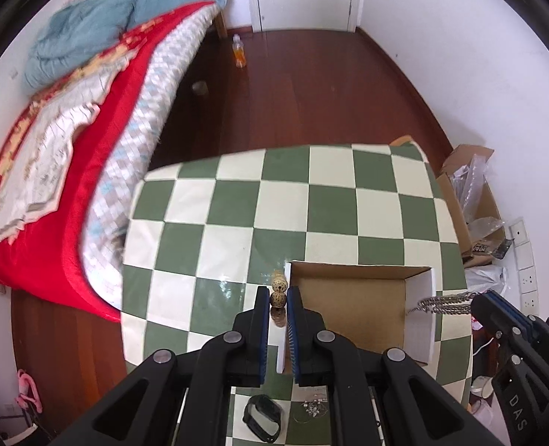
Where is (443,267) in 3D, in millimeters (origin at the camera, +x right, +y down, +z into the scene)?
(276, 70, 291)

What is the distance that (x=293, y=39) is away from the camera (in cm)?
142.2

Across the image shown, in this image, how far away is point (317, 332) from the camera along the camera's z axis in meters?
0.075

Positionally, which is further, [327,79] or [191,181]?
[327,79]

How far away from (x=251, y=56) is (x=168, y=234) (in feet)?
5.103

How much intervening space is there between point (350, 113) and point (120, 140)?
1.038 meters

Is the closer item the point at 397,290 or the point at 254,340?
the point at 254,340

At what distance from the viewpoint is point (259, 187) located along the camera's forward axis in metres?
0.360

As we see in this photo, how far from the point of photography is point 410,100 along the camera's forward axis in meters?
1.087

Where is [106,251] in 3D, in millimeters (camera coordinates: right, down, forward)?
(-305, 48, 328)

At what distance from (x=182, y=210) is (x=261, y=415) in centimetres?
33.8

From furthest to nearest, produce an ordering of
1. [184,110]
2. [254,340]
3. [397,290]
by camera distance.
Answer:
[184,110]
[397,290]
[254,340]

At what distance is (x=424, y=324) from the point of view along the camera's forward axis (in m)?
0.215

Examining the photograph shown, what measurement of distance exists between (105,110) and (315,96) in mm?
1013

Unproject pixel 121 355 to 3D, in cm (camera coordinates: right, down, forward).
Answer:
(-62.9, 53.0, 64.9)

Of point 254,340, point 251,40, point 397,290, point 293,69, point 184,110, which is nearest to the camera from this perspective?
point 254,340

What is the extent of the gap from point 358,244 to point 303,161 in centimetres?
16.5

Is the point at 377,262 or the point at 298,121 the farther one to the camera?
the point at 298,121

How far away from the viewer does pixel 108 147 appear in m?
0.394

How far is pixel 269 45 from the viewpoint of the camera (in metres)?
1.385

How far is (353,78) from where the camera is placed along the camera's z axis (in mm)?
1161

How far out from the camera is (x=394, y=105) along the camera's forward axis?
106.1cm

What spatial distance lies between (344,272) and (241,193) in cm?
19.8
